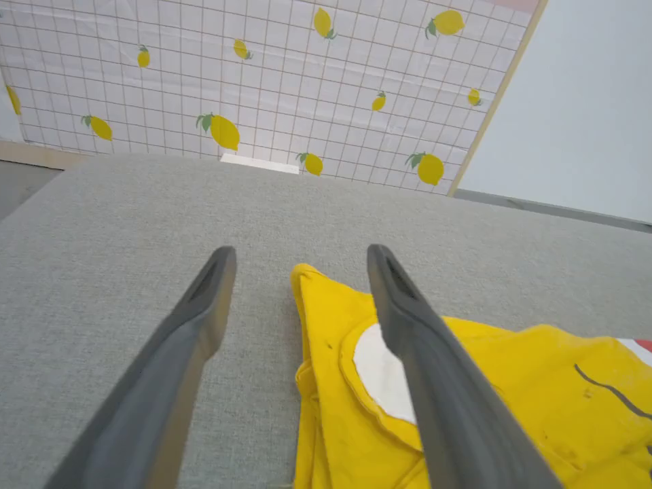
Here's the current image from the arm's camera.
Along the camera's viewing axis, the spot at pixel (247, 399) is 0.19m out.
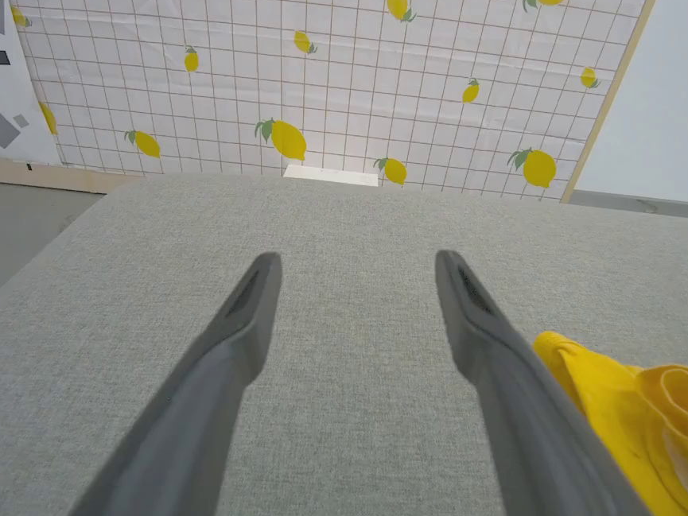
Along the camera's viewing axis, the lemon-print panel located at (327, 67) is 0.79m out.
